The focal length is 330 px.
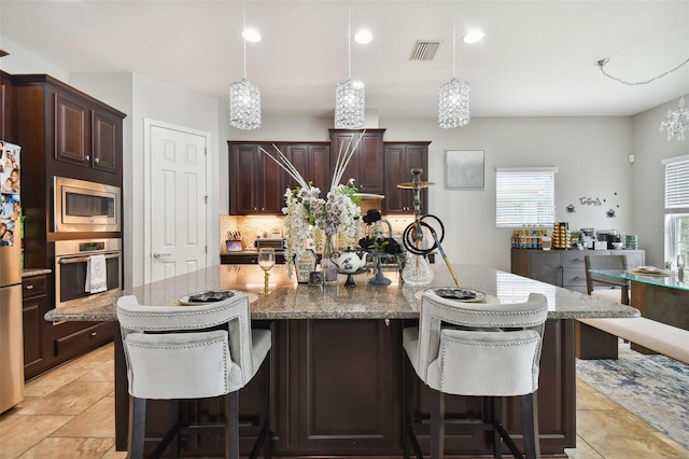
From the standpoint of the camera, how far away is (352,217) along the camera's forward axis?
1.93m

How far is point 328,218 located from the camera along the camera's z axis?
190cm

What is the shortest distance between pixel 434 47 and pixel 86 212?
3705 millimetres

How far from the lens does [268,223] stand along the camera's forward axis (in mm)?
5078

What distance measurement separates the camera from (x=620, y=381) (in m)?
2.65

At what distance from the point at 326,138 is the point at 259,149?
1031 mm

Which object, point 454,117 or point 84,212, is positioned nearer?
point 454,117

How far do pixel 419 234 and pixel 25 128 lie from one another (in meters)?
3.44

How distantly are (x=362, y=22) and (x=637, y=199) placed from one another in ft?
16.9

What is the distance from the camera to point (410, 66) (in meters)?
3.50

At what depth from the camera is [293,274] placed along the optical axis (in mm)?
2379

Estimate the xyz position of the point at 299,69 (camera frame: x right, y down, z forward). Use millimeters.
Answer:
(-488, -1747, 3580)

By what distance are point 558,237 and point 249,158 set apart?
4666 millimetres

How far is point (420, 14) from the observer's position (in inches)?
105

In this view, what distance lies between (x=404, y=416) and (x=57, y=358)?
3123mm

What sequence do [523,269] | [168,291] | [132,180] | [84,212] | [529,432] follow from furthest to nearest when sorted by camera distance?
[523,269] > [132,180] > [84,212] > [168,291] > [529,432]

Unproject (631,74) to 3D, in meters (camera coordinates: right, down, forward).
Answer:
(3.30, -1.78, 3.77)

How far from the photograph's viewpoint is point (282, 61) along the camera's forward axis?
11.2 ft

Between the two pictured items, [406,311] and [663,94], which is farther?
[663,94]

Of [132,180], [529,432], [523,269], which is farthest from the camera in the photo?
[523,269]

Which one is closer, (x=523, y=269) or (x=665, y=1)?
(x=665, y=1)

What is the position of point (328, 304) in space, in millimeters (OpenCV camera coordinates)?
(-71, 342, 1498)

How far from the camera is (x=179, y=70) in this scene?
3.66 m
